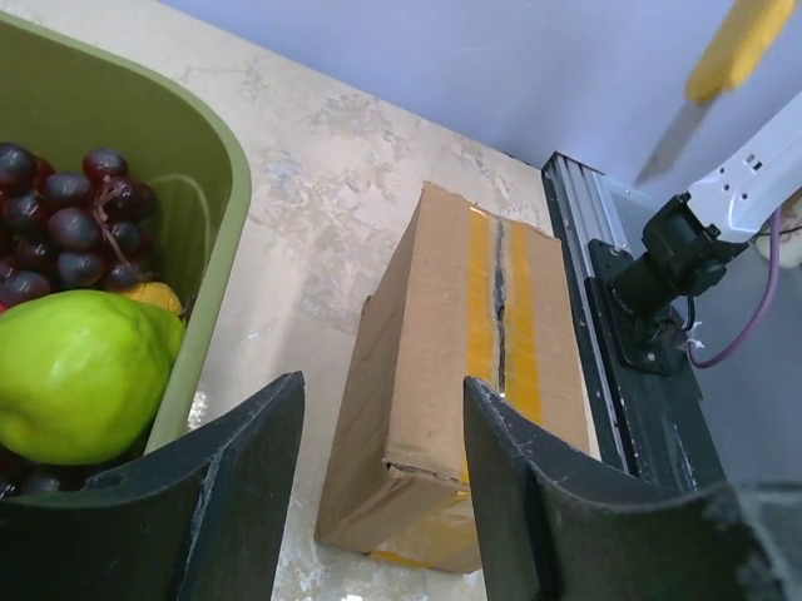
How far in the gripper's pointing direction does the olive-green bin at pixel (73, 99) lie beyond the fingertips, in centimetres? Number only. 16
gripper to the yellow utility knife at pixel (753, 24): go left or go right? right
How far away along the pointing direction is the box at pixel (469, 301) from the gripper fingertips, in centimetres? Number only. 11
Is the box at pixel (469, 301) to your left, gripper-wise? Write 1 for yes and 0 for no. 0
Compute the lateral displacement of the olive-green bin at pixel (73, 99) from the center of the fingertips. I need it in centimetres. 16 left
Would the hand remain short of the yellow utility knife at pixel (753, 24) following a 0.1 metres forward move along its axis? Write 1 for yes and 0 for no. 0
